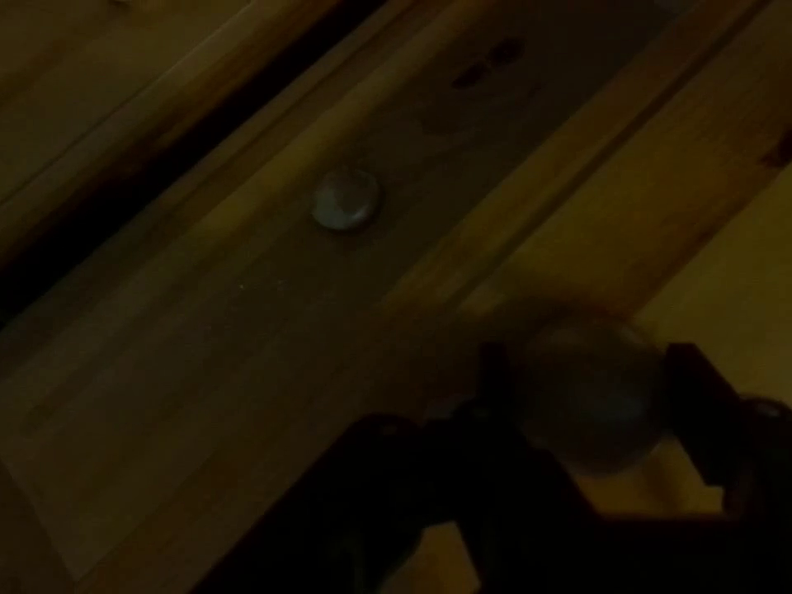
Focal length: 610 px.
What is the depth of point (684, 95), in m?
0.22
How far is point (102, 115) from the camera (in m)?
0.41
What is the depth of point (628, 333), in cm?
18.1
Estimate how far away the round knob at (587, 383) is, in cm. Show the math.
Actual size ≈ 4.6 cm
Edge pixels: (583, 317), (594, 475)
Size in pixels = √((594 − 583)² + (475 − 317)²) = 158 px
Distance = focal length × actual size / size in pixels = 610 × 4.6 / 158 = 17.8 cm
